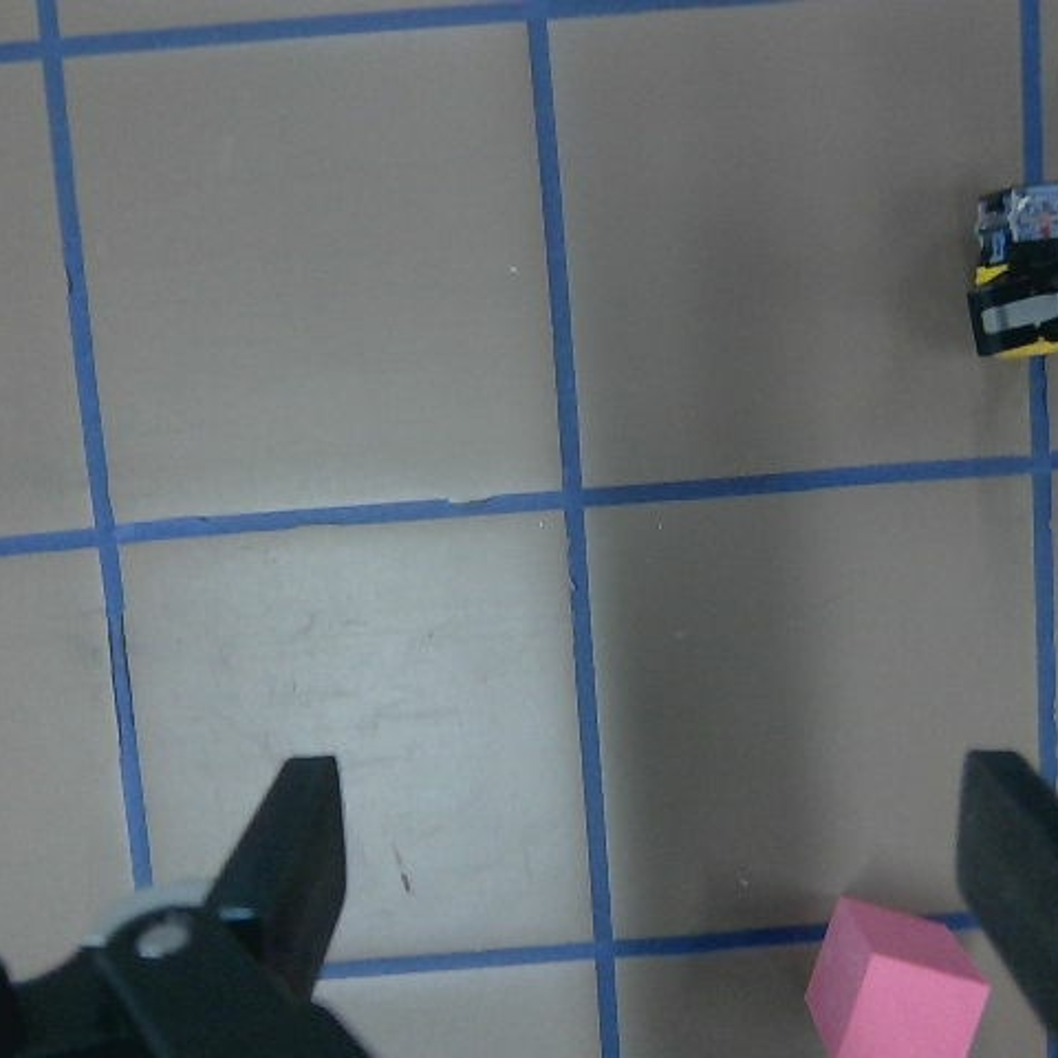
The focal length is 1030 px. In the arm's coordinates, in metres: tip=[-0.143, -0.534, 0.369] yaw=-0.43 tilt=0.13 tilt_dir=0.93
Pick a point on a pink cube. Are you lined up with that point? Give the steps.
Pink cube: at (898, 990)
Going straight down, the gripper lands at: (593, 548)
Gap right in the picture ≈ 0.139 m
Gap up in the picture ≈ -0.205 m
Picture right, in the arm's axes = (cos(yaw), sin(yaw)) = (cos(-0.43), sin(-0.43)) = (0.909, -0.417)
Picture up, in the arm's axes = (-sin(yaw), cos(yaw)) = (0.417, 0.909)
Move = gap right × picture right + gap up × picture up = 0.139 × (0.909, -0.417) + (-0.205) × (0.417, 0.909) = (0.041, -0.244) m
New position = tip + move = (-0.143, -0.534) + (0.041, -0.244) = (-0.102, -0.778) m
Length of the move = √(0.041² + (-0.244)²) = 0.247 m
Lined up (within 0.02 m)? 0.247 ≥ 0.02, so no
